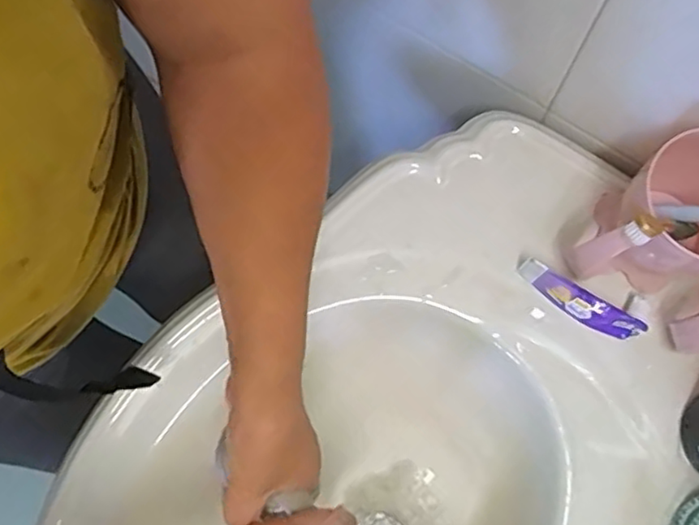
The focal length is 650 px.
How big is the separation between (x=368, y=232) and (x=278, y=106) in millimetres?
238

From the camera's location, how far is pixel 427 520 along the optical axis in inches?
24.05

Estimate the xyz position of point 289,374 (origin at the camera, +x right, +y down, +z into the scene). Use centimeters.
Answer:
(-3.6, 6.6, 38.6)

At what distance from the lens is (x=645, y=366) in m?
0.498

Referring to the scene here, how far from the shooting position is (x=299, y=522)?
1.341 ft

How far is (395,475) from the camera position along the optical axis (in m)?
0.623

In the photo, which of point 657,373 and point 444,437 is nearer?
point 657,373

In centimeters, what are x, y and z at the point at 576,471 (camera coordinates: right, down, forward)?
(17.6, 16.2, 49.6)

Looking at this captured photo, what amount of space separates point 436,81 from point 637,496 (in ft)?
1.320

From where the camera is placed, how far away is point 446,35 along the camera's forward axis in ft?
1.854

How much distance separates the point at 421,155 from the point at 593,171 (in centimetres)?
14.6

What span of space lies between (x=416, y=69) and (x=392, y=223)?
0.613 feet

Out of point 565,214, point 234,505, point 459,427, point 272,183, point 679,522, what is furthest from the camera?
point 459,427

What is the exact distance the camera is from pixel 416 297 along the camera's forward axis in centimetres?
52.3

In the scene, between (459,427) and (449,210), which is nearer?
(449,210)

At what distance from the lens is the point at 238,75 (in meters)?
0.287

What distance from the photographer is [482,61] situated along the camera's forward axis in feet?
1.818

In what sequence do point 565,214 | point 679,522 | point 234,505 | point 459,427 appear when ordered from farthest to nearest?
1. point 459,427
2. point 565,214
3. point 679,522
4. point 234,505

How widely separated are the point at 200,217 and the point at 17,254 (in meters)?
0.117

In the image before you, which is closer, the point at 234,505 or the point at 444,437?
the point at 234,505

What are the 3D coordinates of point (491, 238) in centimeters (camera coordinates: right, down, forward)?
(11.8, -2.0, 53.3)

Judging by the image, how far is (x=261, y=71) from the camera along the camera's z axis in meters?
0.290

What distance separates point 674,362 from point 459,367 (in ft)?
0.552
